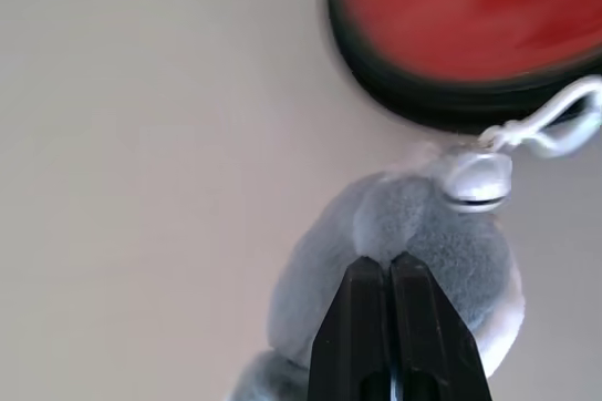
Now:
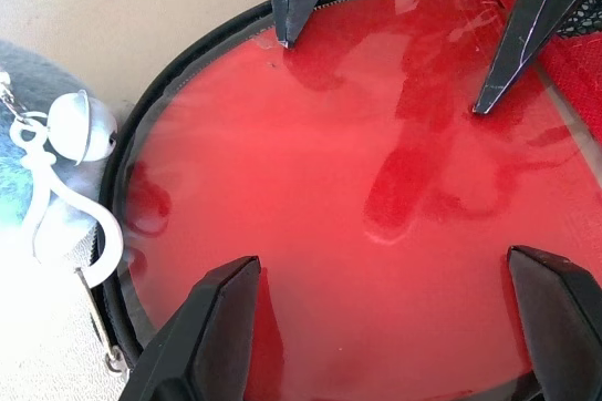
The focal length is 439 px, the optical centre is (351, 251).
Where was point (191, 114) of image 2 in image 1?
out of view
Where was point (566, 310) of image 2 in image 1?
on the gripper
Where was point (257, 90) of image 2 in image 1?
out of view
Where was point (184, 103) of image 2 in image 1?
out of view
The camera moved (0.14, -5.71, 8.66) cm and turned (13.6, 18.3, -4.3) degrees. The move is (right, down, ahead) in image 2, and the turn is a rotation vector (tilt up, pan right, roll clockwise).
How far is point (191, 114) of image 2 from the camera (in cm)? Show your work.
Match in image 1: out of view, so can't triangulate
Estimated depth ≈ 16.4 cm
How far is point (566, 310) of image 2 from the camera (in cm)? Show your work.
Match in image 1: it moves with the camera, so can't triangulate
Estimated depth ≈ 9.2 cm
